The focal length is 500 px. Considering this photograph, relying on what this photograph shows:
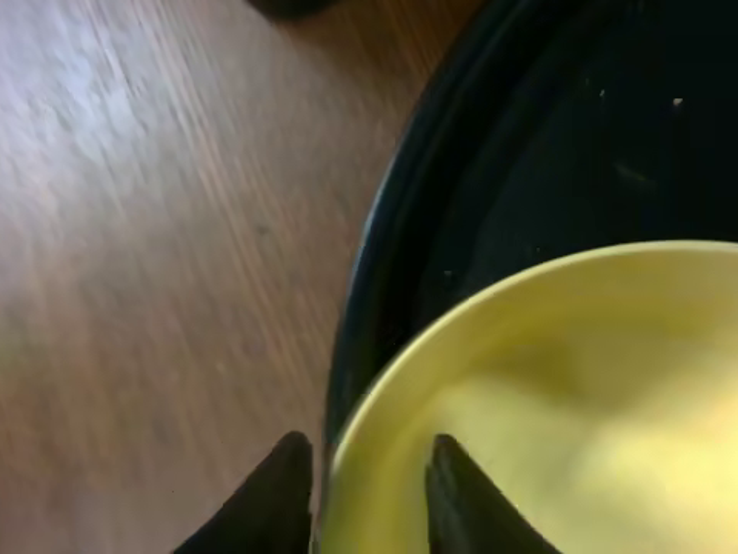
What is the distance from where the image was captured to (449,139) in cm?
12.7

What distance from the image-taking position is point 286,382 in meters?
0.146

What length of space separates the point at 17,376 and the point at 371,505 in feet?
0.432

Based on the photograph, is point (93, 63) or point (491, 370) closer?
point (491, 370)

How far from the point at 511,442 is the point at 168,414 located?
0.102m

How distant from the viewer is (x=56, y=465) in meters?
0.158

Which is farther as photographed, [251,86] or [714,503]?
[251,86]

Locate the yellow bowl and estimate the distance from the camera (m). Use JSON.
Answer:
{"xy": [617, 416], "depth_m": 0.115}

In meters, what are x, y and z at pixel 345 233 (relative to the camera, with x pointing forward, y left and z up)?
(0.145, 0.007, 0.013)

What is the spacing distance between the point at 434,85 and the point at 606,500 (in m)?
0.110

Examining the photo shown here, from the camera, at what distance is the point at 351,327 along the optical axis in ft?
0.393

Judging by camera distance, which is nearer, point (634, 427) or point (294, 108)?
point (634, 427)

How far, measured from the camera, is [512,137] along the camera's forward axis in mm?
132

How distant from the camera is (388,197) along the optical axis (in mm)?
122

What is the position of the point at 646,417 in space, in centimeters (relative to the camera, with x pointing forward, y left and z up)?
(11.4, -6.4, -3.2)

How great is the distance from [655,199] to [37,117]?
196mm

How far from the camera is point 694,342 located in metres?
0.107

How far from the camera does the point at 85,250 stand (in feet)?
0.533
